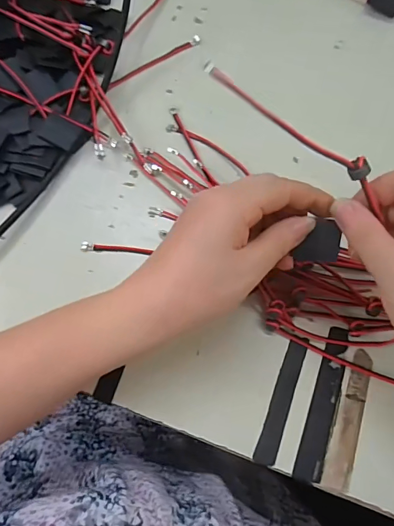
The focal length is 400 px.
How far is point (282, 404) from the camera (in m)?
0.301
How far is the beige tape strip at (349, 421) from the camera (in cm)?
29.8
